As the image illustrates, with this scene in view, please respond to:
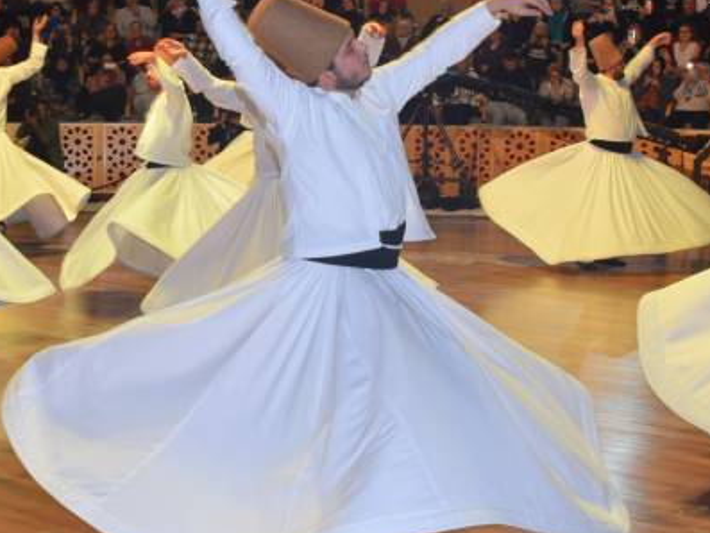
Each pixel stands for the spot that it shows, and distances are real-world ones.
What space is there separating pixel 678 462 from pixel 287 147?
2.85 m

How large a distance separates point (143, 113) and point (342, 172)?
14.1m

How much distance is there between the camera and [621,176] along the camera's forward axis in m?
13.9

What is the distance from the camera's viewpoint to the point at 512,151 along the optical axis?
18561mm

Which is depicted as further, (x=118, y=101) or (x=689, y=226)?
(x=118, y=101)

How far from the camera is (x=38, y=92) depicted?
18.8 m

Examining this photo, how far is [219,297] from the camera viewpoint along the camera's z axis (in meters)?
5.56

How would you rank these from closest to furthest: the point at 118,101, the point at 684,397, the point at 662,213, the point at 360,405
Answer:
the point at 360,405
the point at 684,397
the point at 662,213
the point at 118,101

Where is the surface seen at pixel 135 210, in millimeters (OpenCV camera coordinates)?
(-1256, -321, 11069)

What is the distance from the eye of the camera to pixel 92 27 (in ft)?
64.6

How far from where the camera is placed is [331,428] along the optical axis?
5210 millimetres

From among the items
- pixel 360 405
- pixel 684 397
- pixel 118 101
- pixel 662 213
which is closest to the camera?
pixel 360 405

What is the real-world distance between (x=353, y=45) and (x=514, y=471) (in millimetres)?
1348

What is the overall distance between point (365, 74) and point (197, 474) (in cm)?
132

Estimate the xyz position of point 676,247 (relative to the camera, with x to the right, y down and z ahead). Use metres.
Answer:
(2.23, -0.13, 13.79)

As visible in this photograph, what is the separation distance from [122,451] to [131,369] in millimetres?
253

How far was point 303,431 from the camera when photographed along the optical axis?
525 cm

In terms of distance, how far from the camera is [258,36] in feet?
19.0

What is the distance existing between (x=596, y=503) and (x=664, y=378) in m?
1.81

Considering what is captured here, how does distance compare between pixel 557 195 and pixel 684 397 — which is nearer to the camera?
pixel 684 397

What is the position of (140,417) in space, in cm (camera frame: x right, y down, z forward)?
(-60, 42, 540)

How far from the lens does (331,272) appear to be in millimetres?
5520

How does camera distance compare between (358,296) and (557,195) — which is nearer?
(358,296)
